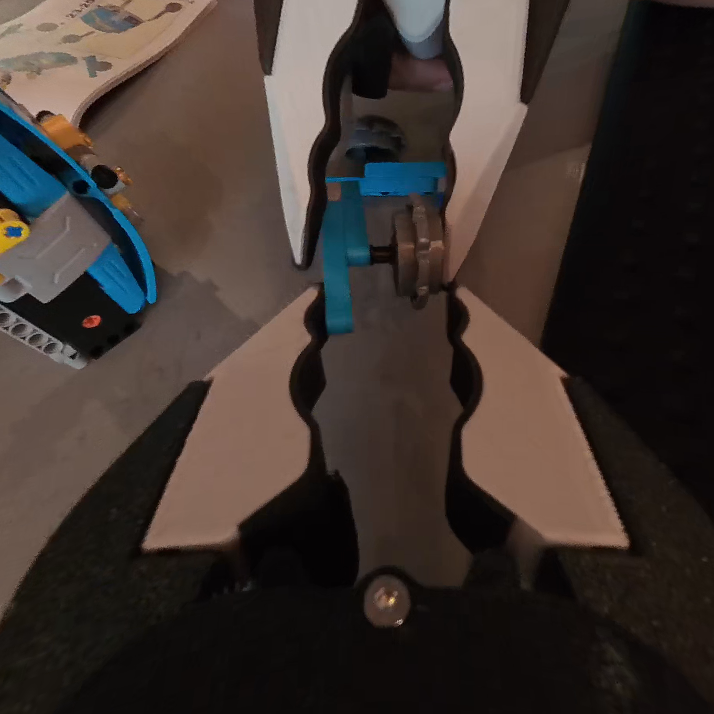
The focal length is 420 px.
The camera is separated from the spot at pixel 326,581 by 0.159 meters.
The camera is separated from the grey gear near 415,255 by 0.130 meters.
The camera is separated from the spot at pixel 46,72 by 0.279 meters.
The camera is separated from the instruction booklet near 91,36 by 0.311 meters.
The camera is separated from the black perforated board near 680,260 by 0.175 meters.
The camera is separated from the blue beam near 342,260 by 0.137 meters.
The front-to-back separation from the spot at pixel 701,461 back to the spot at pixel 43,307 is 0.029 meters.
